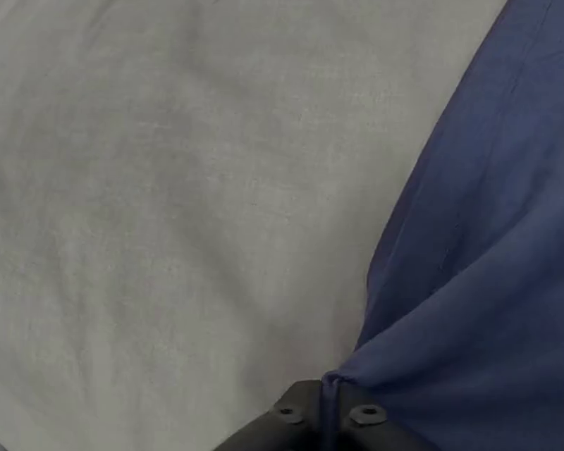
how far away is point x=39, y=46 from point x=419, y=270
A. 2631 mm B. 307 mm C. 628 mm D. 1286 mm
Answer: B
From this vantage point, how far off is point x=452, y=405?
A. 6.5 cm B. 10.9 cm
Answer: B
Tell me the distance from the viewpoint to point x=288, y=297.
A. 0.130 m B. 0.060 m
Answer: A
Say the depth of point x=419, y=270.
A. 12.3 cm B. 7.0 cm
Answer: A
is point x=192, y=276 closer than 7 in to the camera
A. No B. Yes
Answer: B
